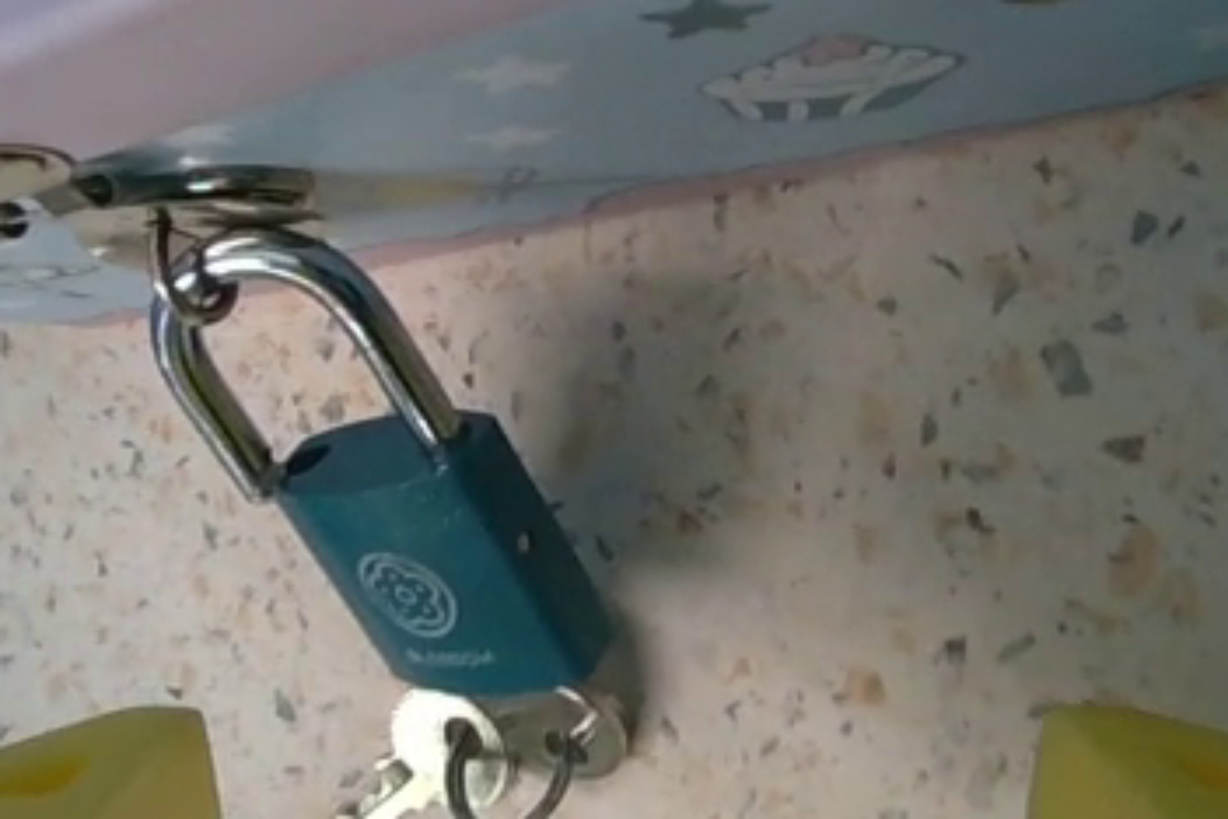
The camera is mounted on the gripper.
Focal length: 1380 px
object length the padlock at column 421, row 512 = 48 mm
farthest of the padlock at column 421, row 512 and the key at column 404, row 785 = the key
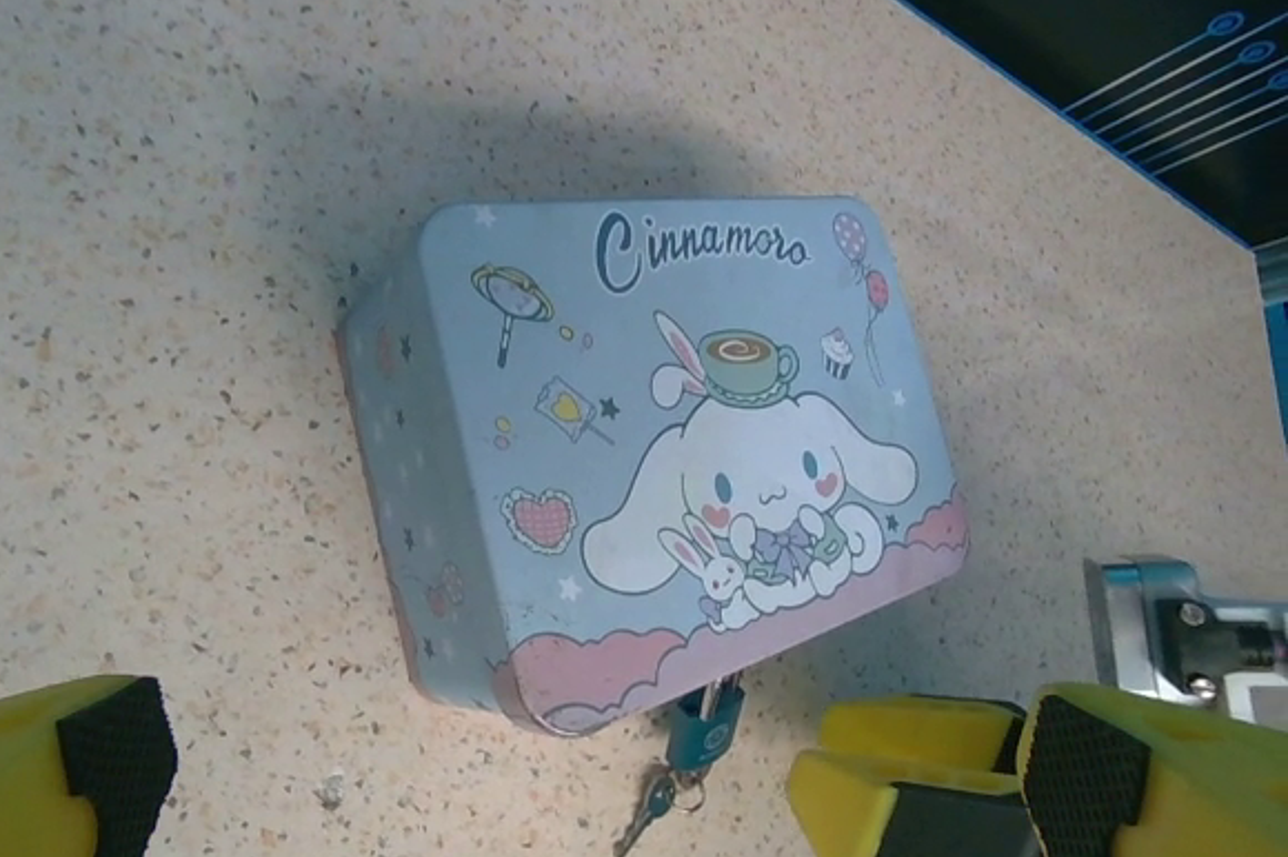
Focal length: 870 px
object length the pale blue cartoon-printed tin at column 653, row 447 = 182 mm
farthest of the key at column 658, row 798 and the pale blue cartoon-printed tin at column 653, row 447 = the key
